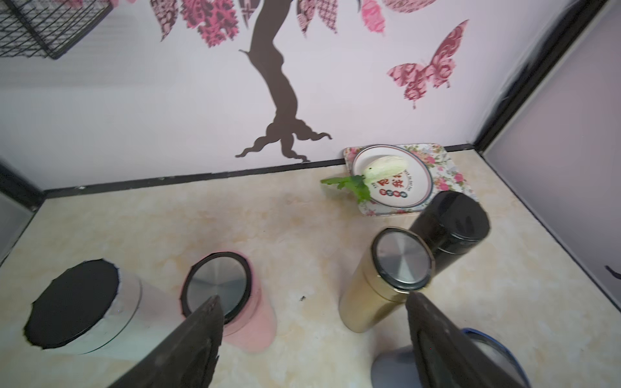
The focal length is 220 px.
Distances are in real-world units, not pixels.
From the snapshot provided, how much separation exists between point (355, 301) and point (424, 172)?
1.337ft

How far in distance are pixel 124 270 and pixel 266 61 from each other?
0.380 m

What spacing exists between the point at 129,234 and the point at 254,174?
281mm

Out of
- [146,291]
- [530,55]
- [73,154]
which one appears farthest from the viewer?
[530,55]

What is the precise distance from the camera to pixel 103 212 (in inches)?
18.26

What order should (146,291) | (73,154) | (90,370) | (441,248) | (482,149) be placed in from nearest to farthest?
(146,291), (441,248), (90,370), (73,154), (482,149)

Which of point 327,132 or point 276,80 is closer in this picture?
point 276,80

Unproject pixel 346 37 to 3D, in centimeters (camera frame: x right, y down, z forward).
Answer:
(6.5, -26.8, 42.0)

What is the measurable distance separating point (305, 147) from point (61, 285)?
18.84 inches

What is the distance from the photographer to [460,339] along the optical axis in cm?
6.6

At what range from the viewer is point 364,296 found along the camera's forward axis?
0.243 m

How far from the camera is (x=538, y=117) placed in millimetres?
554

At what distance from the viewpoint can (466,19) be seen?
447 mm

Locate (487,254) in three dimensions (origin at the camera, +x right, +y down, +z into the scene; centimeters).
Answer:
(36.9, 13.6, 45.6)

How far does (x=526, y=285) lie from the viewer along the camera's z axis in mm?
420

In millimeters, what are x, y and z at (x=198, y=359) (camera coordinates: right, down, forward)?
(-39, 55, 74)

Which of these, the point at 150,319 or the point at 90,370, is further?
the point at 90,370

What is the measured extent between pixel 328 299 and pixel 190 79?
1.505ft

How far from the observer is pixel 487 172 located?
0.604m

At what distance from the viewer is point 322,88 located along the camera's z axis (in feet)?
1.579

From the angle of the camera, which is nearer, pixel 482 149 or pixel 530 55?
pixel 530 55

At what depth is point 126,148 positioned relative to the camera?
47.7 centimetres

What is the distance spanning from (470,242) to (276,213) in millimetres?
360
